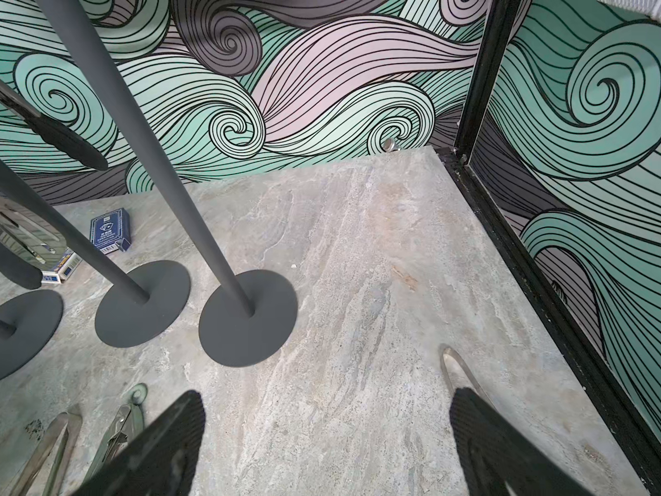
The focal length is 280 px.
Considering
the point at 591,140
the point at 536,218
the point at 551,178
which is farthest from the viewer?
the point at 536,218

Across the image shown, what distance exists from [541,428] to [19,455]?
1.897ft

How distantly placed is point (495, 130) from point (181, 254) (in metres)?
0.589

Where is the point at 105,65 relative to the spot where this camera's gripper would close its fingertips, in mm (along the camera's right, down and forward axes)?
(-138, -156, 73)

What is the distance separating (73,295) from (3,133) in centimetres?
36.5

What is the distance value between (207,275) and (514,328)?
17.77 inches

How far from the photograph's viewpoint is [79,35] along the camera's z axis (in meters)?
0.154

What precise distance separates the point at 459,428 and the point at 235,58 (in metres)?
0.573

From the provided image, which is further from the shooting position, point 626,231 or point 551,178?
point 551,178

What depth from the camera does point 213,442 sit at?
1.004ft

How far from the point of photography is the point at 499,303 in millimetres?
395

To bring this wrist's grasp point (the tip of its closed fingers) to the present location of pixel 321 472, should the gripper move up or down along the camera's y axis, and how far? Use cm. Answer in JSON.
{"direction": "down", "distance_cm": 16.5}

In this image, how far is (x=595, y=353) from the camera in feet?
1.194

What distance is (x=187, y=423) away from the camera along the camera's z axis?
8.9cm

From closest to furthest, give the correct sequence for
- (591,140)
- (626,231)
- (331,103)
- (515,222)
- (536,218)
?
(626,231) < (591,140) < (536,218) < (515,222) < (331,103)

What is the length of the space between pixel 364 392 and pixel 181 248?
37.7 cm

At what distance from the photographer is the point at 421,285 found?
0.417 metres

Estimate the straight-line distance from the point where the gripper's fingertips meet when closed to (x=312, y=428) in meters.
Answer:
0.257

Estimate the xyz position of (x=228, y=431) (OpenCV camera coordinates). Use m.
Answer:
(-0.115, 0.193, 0.312)

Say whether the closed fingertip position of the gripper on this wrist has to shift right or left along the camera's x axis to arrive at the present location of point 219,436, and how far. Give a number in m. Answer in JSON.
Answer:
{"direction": "left", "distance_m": 0.123}

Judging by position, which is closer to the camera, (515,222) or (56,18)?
(56,18)

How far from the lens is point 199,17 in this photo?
435mm

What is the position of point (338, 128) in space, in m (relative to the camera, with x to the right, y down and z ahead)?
(0.016, -0.236, 0.588)

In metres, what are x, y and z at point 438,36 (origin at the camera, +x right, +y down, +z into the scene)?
(0.187, -0.344, 0.488)

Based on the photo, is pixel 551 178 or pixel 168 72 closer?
pixel 551 178

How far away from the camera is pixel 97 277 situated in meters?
0.458

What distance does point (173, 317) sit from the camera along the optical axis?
40.2 centimetres
